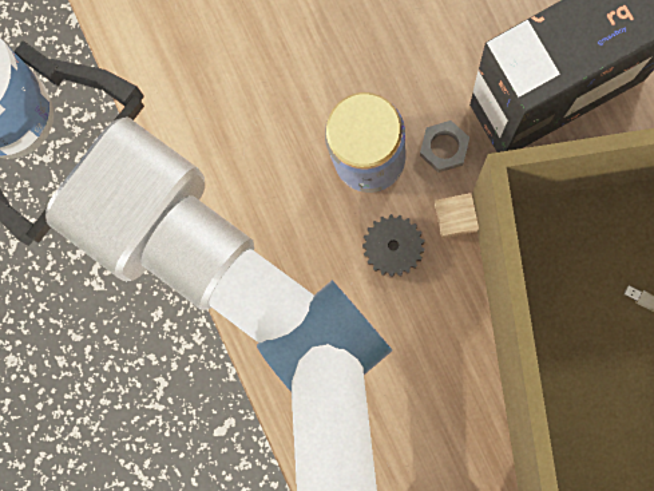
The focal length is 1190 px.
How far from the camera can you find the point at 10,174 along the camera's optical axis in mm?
1812

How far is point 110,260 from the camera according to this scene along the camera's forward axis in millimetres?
692

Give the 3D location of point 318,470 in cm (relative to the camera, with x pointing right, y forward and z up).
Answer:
(-0.4, 61.2, -11.5)

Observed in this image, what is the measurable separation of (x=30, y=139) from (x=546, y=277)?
0.484 meters

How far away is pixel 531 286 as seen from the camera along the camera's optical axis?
104.3cm

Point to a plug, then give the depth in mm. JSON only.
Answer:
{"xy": [649, 301], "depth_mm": 1023}

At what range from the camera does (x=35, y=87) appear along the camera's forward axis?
740 mm

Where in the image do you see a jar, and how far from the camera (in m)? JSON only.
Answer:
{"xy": [367, 142], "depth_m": 0.923}

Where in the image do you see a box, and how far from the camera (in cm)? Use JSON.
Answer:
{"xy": [583, 50], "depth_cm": 84.0}

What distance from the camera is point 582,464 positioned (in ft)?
3.369

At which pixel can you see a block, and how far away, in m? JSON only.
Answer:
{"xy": [456, 216], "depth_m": 1.024}

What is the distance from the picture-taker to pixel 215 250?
27.06 inches

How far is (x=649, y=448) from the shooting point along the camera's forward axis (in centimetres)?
102.4

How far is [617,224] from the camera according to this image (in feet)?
3.420

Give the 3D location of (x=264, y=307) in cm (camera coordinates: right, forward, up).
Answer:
(-3.6, 68.5, -3.5)
